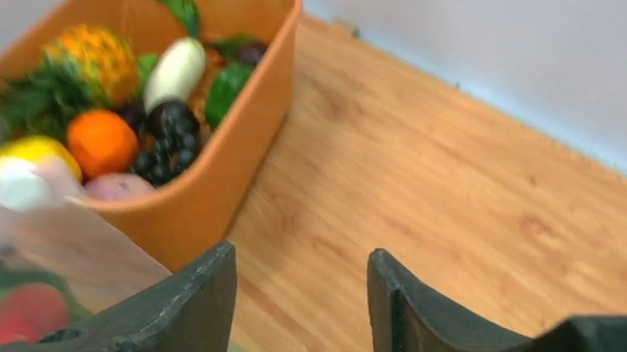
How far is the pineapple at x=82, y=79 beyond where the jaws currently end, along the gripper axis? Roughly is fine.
Roughly 306 mm.

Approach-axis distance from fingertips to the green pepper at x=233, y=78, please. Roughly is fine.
Roughly 373 mm.

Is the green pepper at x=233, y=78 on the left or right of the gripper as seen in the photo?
Should be left.

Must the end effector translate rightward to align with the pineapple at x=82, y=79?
No.

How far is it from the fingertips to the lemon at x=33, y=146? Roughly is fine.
386 mm from the fingertips.

